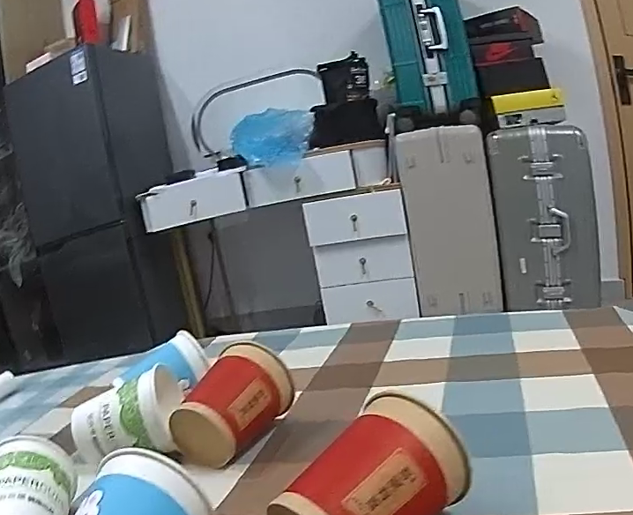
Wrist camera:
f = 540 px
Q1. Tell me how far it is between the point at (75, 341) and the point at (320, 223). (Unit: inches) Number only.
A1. 48.0

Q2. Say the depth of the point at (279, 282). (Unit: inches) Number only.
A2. 96.2

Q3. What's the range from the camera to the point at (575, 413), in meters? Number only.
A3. 0.349

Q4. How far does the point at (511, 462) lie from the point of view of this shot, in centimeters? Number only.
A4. 30.1

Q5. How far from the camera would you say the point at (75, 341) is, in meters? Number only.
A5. 2.238

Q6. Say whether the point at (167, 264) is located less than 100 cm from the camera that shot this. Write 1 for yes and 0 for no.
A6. 0

